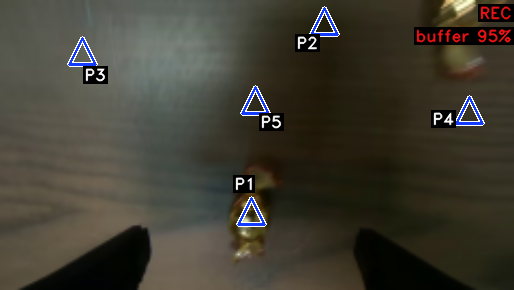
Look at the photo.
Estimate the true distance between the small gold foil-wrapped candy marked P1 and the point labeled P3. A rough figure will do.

Estimated: 103 mm.

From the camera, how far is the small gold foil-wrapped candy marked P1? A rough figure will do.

Maybe 126 mm.

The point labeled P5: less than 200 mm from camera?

Yes

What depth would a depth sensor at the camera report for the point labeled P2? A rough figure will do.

Estimated at 108 mm.

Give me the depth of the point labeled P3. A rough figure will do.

The point labeled P3 sits about 113 mm away.

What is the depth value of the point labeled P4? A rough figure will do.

Somewhere near 118 mm.

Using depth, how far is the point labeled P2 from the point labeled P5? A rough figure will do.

Roughly 43 mm.

